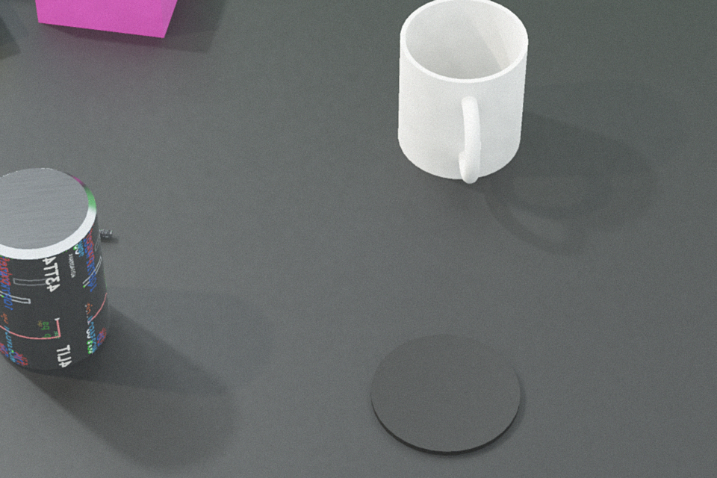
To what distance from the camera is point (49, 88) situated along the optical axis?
150.9cm

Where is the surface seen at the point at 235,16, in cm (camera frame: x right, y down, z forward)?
(-8.8, -16.0, 156.0)

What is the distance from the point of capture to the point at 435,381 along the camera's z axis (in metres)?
1.330

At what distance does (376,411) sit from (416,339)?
62mm

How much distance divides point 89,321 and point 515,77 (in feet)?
1.043

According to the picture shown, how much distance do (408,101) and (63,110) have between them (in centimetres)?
24.6

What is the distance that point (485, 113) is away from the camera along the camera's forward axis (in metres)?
1.410

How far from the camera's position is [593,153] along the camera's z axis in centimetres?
146.7

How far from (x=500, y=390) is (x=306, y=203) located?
7.91 inches

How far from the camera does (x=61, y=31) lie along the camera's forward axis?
1.549 m

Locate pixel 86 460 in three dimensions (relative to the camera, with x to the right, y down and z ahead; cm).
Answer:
(-16.2, 13.2, 129.4)

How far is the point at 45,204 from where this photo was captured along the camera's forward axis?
50.54 inches

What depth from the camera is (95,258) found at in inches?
51.11

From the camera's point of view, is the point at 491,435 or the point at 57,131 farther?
the point at 57,131

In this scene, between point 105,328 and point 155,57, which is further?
point 155,57

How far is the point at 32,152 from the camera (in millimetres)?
1467

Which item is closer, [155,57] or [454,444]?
[454,444]
